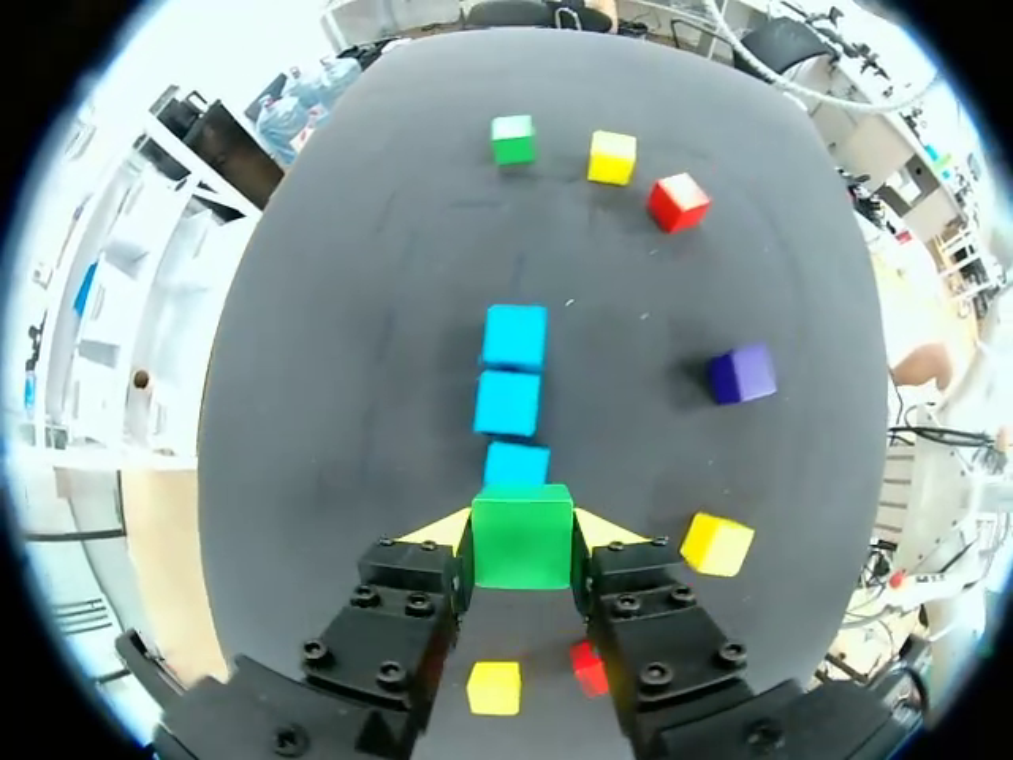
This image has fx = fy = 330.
(1) Is the blue cube near (508, 395) too wide for gripper fingers that max out at 2 inches?
Options: Yes | No
Solution: No
(2) In the camera's frame, what displacement brings the small red cube near (676, 201) to where the blue cube near (508, 395) is? Give left/right, up/down and forward/back.
Options: 4.4 inches to the right, 5.1 inches down and 0.4 inches back | 4.4 inches to the left, 5.1 inches down and 0.4 inches back | 4.4 inches to the left, 5.1 inches up and 0.4 inches back | 4.4 inches to the right, 5.1 inches up and 0.4 inches back
Solution: 4.4 inches to the left, 5.1 inches down and 0.4 inches back
(3) Ignoring left and right, is the small red cube near (676, 201) up or down from the yellow cube near (716, 545) in the picture?
Options: down | up
Solution: up
(4) Find the small red cube near (676, 201) in the image. Is the green cube near (512, 130) to the right or left of it?
Options: right | left
Solution: left
